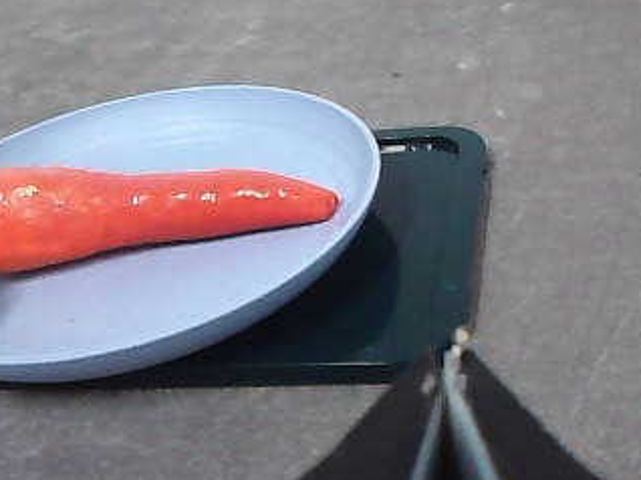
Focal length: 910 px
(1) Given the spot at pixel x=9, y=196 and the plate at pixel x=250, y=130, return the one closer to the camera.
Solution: The spot at pixel x=9, y=196
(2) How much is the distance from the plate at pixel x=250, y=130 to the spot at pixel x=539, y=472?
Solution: Approx. 0.344 metres
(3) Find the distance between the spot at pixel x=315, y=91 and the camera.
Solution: Approx. 0.489 metres
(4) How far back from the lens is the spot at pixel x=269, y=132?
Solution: Approx. 0.418 metres
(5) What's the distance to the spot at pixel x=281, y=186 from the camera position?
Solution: Approx. 0.365 metres
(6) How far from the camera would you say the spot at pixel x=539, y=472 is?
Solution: Approx. 0.091 metres
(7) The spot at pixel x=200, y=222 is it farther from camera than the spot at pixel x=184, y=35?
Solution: No
